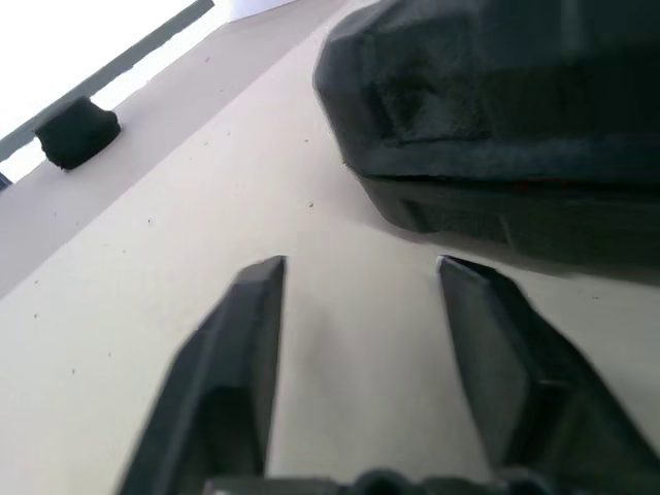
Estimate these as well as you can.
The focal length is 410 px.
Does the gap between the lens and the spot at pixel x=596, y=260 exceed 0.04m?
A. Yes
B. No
A. Yes
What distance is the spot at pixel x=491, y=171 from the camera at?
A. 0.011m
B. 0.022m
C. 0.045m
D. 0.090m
D. 0.090m
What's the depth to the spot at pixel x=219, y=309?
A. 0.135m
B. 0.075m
B. 0.075m
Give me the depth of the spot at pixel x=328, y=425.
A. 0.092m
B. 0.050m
A. 0.092m
